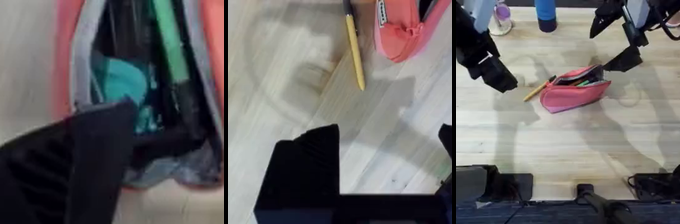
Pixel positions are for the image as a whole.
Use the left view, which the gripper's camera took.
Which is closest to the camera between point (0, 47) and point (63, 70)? point (63, 70)
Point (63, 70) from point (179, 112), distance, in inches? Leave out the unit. 2.9
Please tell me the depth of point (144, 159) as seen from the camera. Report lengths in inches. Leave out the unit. 11.9
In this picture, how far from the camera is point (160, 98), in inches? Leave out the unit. 12.3
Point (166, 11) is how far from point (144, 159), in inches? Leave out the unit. 3.3
